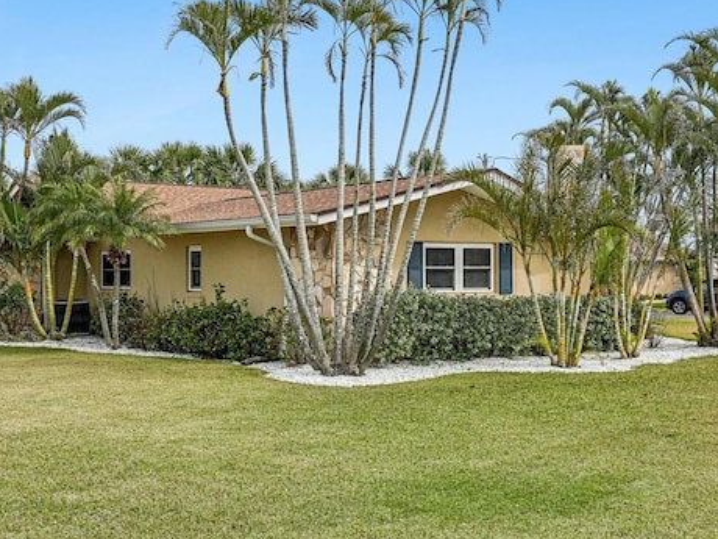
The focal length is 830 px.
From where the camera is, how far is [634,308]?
15.2m

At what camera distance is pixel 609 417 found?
8360mm

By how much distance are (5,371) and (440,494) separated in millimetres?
8890

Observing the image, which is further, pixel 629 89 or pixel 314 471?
pixel 629 89

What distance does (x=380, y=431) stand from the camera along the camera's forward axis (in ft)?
25.0

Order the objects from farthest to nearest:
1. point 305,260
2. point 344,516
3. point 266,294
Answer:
point 266,294 → point 305,260 → point 344,516

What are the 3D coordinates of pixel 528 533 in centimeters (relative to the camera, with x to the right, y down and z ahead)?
(96, 149, 475)

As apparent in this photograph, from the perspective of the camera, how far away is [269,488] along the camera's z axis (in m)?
5.68

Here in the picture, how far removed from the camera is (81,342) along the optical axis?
1668 cm

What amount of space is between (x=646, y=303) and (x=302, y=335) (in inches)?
259

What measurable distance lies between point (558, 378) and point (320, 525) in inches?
273

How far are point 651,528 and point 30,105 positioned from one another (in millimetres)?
14626

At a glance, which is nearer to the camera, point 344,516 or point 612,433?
point 344,516

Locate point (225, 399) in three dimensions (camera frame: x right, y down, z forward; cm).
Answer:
(-152, 147, 946)

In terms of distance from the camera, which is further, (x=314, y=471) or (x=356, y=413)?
(x=356, y=413)

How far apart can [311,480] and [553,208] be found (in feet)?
23.5

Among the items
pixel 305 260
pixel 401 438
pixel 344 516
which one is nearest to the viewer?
pixel 344 516

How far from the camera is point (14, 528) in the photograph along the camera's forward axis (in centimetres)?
481

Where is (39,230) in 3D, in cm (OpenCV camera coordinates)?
(-587, -72, 1520)

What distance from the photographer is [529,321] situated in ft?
45.7

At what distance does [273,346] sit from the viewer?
535 inches

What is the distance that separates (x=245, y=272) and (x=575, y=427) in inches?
312

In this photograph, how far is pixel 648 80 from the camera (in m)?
14.8
